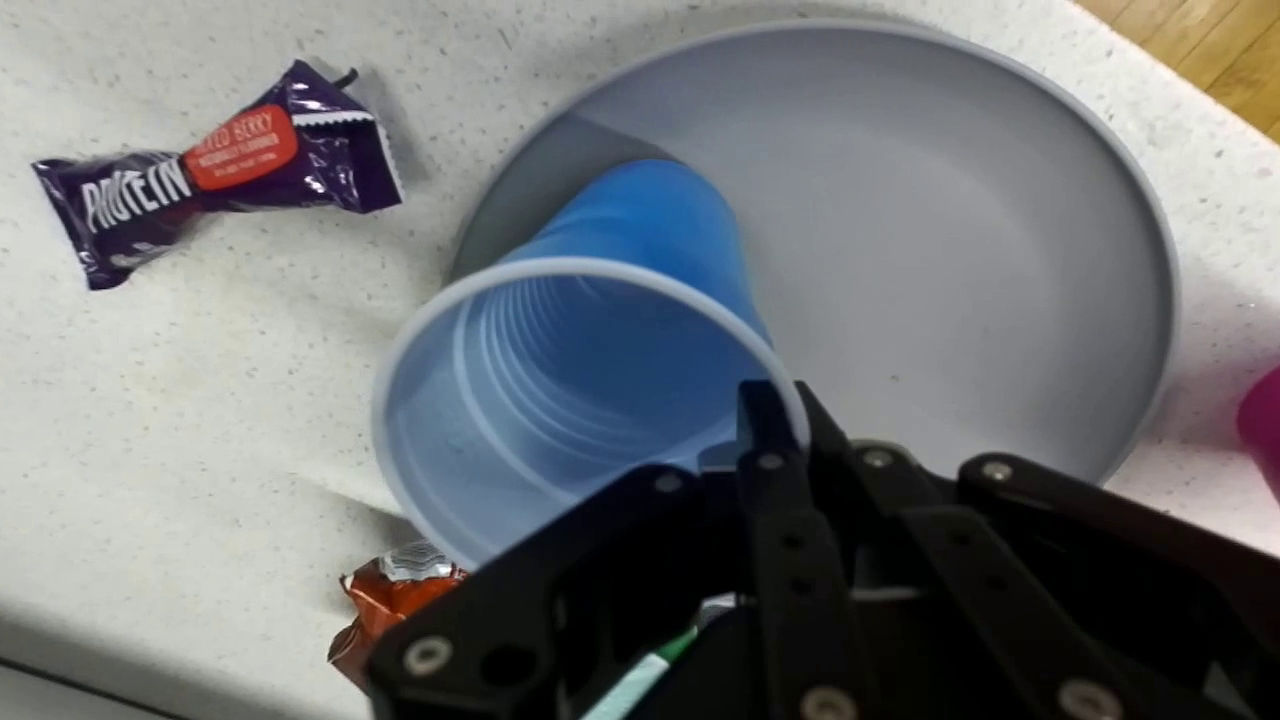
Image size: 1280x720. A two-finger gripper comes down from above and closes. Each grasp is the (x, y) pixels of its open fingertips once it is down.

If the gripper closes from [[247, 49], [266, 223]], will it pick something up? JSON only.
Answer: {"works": true}

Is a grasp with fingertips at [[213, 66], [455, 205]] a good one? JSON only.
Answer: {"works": true}

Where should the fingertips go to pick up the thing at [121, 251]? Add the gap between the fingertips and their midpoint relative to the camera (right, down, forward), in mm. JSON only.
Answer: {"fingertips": [[183, 103], [264, 221]], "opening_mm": 44, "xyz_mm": [-145, -64, 251]}

